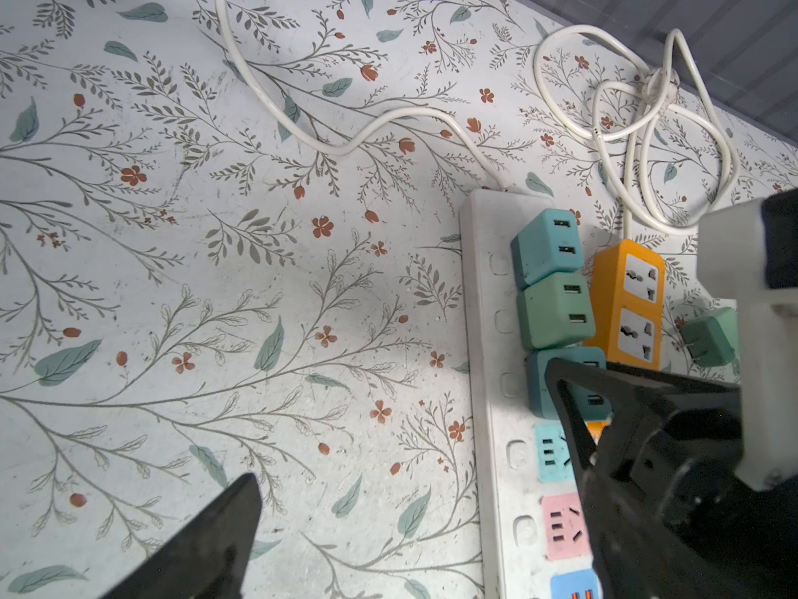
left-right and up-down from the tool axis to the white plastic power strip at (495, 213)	Right 6.0cm, up 2.4cm.
